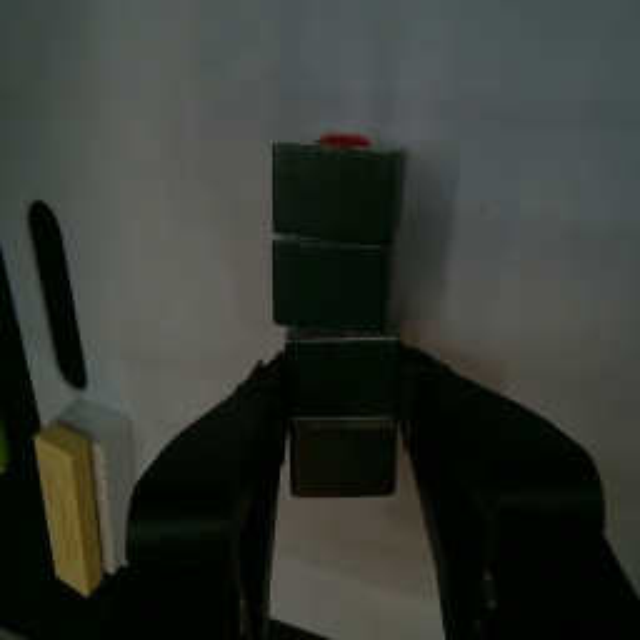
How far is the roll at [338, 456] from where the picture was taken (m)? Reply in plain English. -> Measured from the camera, the roll at [338, 456] is 0.128 m away.
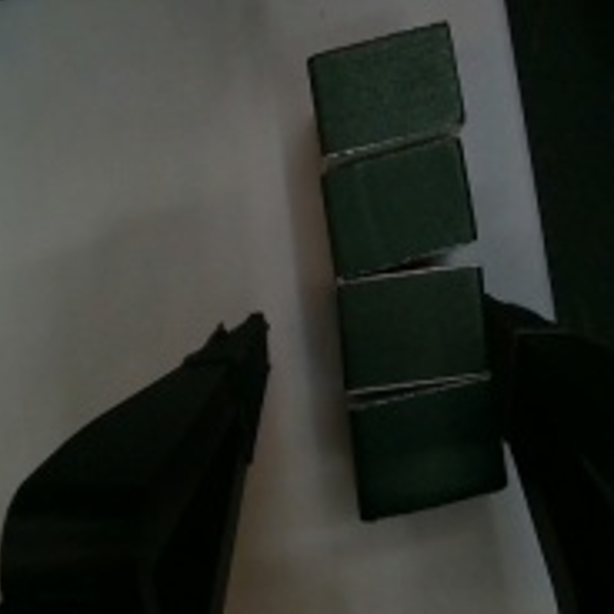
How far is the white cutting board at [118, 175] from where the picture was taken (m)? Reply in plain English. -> Measured from the camera, the white cutting board at [118, 175] is 0.172 m away.
